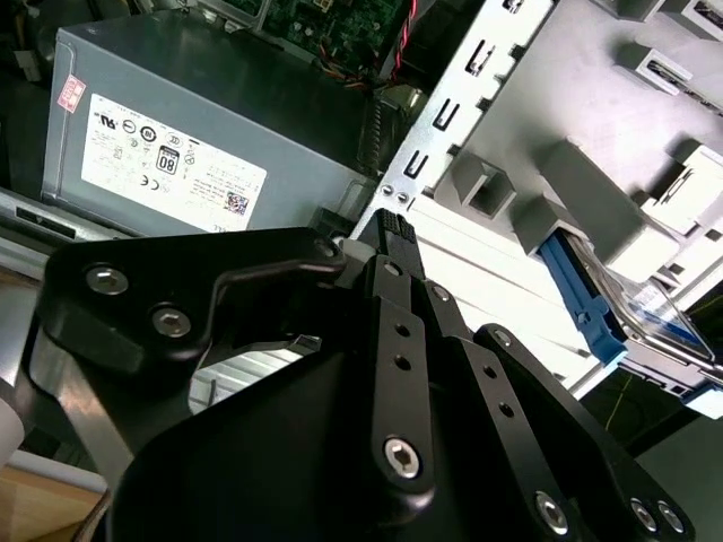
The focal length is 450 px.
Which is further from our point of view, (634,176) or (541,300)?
(541,300)

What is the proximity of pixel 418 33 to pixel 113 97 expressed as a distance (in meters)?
0.127

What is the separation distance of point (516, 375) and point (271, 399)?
6.4 centimetres

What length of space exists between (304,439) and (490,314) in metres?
0.394

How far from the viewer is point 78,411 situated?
0.229ft

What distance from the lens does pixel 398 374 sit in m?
0.081

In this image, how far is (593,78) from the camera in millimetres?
310

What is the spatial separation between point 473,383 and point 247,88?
0.599 feet

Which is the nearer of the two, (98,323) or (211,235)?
(98,323)

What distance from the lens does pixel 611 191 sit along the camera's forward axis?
26.0 centimetres

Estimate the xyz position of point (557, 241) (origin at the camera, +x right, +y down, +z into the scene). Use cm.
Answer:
(14.6, -2.1, 33.0)

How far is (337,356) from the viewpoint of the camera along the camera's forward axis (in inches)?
3.57

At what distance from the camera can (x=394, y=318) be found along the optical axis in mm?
98

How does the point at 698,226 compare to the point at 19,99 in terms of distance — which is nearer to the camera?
the point at 19,99

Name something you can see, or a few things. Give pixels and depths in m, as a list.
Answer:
- grey holder fixture (588, 192): 0.279 m
- disk (654, 320): 0.280 m
- blue rail (575, 291): 0.290 m

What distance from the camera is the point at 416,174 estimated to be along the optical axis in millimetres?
179

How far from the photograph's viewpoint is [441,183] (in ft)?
1.187

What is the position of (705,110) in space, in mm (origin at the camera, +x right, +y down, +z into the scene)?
(248, -114, 317)
